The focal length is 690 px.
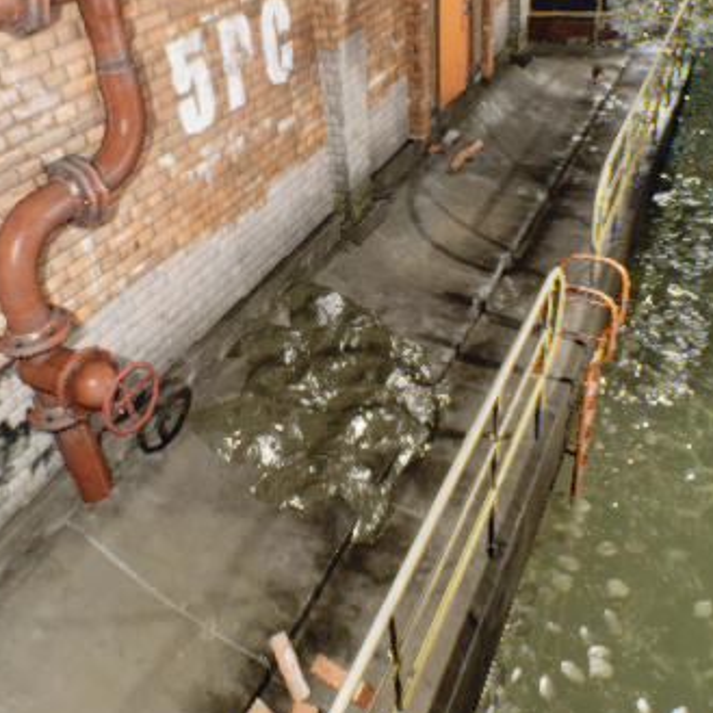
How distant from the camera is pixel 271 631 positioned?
3.90m

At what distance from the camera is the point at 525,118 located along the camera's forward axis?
8.94 meters

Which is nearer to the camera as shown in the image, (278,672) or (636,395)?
(278,672)

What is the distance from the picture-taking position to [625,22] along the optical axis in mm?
15419

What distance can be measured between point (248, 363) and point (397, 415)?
1.15 meters

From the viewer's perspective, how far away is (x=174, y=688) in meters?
3.68

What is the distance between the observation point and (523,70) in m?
9.87

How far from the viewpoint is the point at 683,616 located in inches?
369

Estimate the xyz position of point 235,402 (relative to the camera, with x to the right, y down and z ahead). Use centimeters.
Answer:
(-86, 29, 486)

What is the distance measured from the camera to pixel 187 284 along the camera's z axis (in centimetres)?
465

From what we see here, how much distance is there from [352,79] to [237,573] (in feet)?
12.8

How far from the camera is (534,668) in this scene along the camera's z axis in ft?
26.7

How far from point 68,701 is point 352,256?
155 inches

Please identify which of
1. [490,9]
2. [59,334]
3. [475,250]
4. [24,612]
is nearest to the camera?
[59,334]

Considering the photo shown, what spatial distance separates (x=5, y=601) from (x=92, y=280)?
5.72ft

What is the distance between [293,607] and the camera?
4.00 meters

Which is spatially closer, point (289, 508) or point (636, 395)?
point (289, 508)

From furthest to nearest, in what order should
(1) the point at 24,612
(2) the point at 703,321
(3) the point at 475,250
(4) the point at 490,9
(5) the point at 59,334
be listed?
(2) the point at 703,321 > (4) the point at 490,9 > (3) the point at 475,250 > (1) the point at 24,612 > (5) the point at 59,334

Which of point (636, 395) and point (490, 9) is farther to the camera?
point (636, 395)

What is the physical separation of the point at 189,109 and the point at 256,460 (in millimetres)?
2327

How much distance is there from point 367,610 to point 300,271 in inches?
109

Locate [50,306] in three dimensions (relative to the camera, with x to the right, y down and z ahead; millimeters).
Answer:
(-1643, -277, 3571)

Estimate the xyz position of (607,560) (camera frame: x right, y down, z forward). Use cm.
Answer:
(311, 247, 957)
